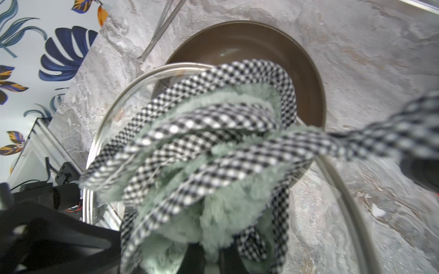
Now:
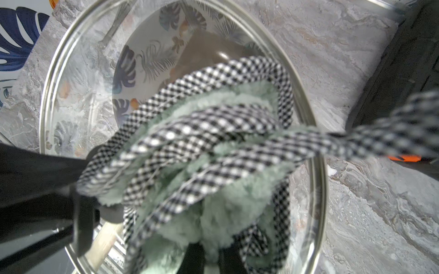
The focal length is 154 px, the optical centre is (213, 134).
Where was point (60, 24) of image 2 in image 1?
[106, 40]
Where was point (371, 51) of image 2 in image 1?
[438, 75]
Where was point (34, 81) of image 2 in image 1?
[82, 91]
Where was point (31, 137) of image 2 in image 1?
[77, 141]
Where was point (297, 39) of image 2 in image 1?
[343, 59]
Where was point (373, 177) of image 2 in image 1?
[434, 226]
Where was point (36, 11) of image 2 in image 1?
[87, 29]
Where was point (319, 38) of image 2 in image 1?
[371, 59]
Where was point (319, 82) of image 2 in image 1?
[367, 109]
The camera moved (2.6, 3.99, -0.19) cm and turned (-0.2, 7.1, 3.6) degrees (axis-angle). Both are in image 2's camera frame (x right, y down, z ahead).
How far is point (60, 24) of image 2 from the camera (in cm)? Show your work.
Match in image 1: (106, 40)
Lens distortion: small, but non-square pixels can throw off triangulation
Estimated depth ≈ 42.9 cm
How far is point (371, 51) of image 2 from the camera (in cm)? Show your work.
Match in image 1: (438, 75)
Lens distortion: small, but non-square pixels can throw off triangulation
Estimated depth ≈ 31.7 cm
